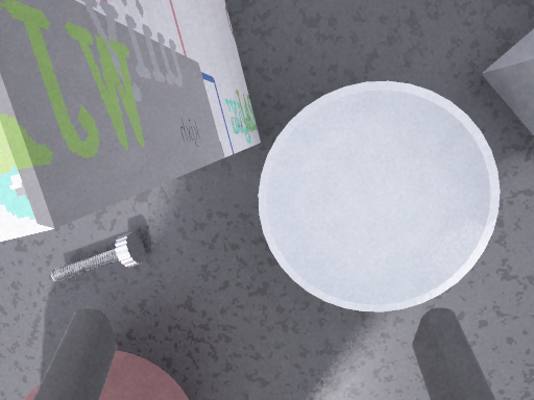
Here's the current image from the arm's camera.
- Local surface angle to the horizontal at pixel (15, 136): 45 degrees
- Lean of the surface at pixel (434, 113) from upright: 29 degrees
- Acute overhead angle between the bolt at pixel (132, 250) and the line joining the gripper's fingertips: 21 degrees
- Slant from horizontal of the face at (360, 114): 47 degrees
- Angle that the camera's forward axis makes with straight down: 13 degrees
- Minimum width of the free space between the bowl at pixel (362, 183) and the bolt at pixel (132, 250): 60 mm
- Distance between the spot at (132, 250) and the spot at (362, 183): 101 mm
